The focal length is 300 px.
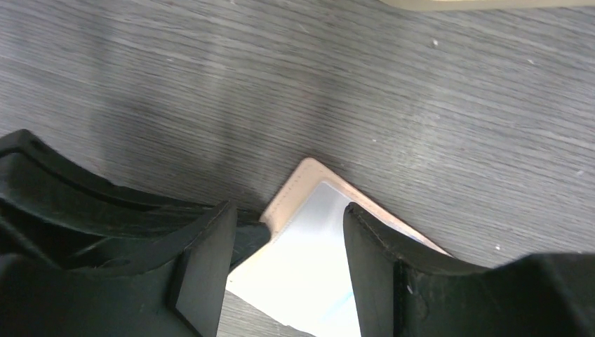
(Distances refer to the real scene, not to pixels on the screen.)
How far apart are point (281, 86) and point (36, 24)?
0.416 feet

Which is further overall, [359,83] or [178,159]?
[178,159]

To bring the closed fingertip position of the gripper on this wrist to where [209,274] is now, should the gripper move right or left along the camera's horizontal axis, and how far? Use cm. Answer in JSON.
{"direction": "left", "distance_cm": 2.6}

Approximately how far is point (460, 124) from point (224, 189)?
131 millimetres

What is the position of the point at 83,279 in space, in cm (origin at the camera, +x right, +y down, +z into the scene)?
(-3.0, 1.5, 4.3)

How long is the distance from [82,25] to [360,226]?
0.16 m

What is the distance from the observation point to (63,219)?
9.5 centimetres

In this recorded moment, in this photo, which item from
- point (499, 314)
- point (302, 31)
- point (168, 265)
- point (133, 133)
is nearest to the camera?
point (499, 314)

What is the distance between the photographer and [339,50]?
14.5 centimetres

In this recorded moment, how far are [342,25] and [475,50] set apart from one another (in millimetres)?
63

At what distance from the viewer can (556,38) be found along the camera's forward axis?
13.7 centimetres

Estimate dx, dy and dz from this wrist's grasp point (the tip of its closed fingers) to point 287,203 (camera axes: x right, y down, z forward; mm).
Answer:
(-1, 0, 25)

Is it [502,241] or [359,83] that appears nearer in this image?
[359,83]

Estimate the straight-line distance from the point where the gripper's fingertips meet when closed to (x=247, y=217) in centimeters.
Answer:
3.6

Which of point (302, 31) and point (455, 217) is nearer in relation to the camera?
point (302, 31)

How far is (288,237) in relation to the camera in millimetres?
181

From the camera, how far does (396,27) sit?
0.14 metres

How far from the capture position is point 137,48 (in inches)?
5.97

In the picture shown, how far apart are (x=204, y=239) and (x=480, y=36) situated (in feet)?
0.49

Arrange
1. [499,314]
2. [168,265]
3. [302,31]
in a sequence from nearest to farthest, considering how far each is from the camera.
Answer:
1. [499,314]
2. [168,265]
3. [302,31]

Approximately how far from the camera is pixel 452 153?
15.8 cm

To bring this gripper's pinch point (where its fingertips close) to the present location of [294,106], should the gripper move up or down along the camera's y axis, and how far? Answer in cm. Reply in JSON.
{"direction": "up", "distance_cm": 5.2}

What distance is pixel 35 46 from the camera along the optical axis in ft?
0.51

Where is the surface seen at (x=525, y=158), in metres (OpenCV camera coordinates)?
(0.121, -0.007, 0.156)

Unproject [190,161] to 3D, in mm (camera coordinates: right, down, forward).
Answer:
(-58, -6, 171)

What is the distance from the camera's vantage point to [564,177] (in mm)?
159

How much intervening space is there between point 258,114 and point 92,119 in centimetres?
9.4
